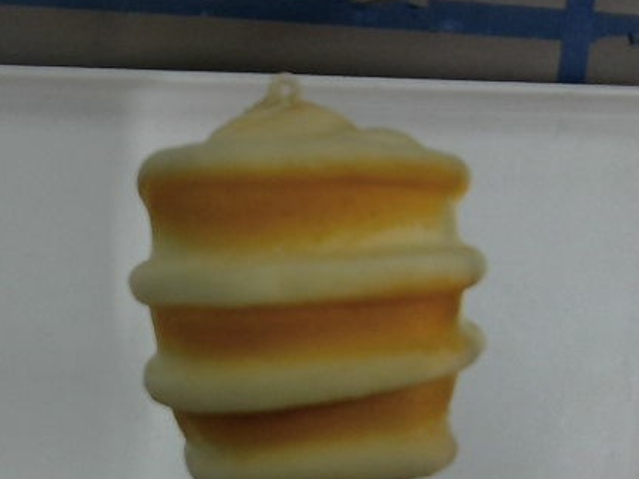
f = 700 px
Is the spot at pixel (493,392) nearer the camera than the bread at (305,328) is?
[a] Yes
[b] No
[b]
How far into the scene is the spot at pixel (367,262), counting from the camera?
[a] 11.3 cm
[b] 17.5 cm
[a]
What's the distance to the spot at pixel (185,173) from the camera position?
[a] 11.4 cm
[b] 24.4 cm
[a]
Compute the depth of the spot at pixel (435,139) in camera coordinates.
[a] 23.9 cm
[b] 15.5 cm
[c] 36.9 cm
[a]
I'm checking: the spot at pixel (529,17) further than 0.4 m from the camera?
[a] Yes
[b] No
[b]
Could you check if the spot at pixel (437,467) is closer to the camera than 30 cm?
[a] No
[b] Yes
[b]
